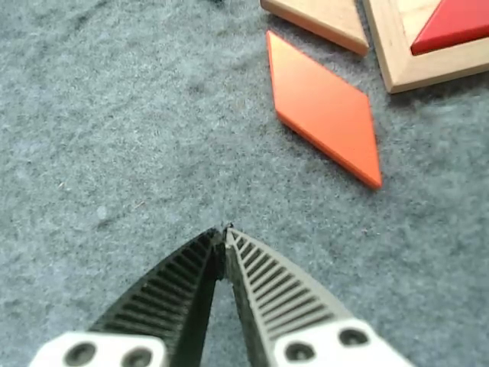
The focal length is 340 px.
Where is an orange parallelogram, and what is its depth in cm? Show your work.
Position in the image: (325, 107)
Edges: (303, 137), (344, 81)
Span in the image = √((344 - 303)² + (137 - 81)²) = 69 px
Physical span ≈ 2.6 cm
Distance from the camera = focal length · physical span / span in the image = 340 · 2.6 / 69 = 12.8 cm
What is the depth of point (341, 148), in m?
0.13
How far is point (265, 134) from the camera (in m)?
0.14
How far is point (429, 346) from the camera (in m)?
0.12
